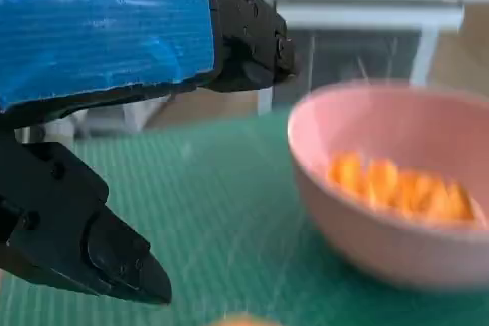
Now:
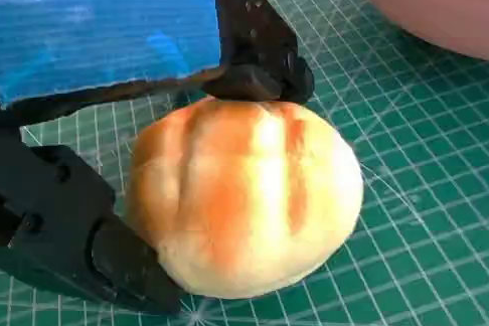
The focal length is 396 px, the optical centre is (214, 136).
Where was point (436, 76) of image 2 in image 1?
[358, 291]
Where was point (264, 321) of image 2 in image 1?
out of view
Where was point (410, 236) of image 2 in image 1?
out of view
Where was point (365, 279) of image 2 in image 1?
out of view
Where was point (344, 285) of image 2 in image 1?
out of view
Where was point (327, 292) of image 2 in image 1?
out of view
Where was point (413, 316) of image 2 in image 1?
out of view
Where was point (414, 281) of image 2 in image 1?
out of view
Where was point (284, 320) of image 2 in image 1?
out of view
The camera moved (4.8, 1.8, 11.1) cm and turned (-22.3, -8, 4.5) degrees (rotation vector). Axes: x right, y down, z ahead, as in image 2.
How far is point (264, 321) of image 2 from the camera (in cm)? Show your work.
Match in image 1: out of view, so can't triangulate
Estimated depth ≈ 12.5 cm
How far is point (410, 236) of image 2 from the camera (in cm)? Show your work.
Match in image 1: out of view, so can't triangulate
Estimated depth ≈ 13.4 cm
